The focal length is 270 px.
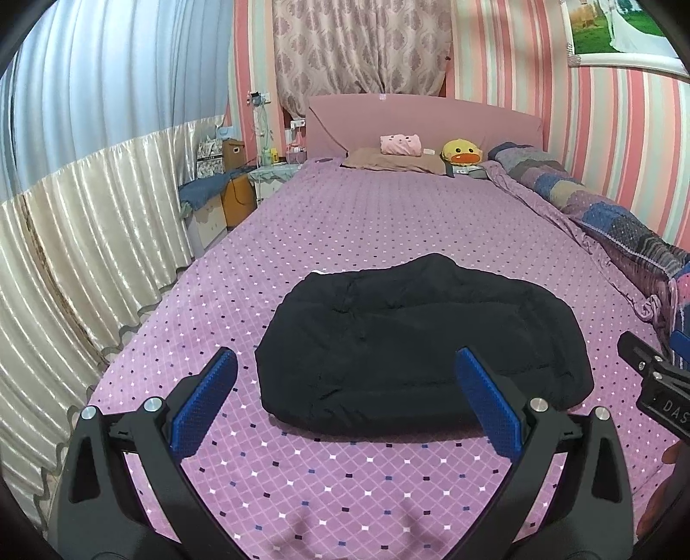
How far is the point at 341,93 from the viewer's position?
6.390ft

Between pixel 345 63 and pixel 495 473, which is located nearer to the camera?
pixel 495 473

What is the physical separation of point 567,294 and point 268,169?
231.7 cm

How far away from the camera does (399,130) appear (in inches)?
76.68

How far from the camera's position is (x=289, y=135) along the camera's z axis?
2.274 m

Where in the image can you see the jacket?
(414, 345)

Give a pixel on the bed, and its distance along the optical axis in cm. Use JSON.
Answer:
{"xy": [388, 224], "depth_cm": 100.7}

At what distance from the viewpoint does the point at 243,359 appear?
1.627ft

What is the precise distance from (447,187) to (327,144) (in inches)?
46.39

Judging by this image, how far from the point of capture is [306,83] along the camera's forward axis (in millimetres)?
1923

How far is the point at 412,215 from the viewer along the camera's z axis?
1.081 m

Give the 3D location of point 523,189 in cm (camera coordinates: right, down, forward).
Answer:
(111.7, -53.6, 131.3)

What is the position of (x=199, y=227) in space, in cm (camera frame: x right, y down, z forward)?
(-113.8, -39.0, 190.7)

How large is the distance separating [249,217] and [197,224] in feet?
3.512

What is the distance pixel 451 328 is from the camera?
38.6 centimetres

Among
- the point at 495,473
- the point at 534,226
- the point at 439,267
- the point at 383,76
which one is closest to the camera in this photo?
the point at 495,473

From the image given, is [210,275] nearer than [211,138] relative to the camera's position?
Yes

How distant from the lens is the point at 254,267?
783 millimetres

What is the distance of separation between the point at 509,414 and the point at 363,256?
0.755 meters
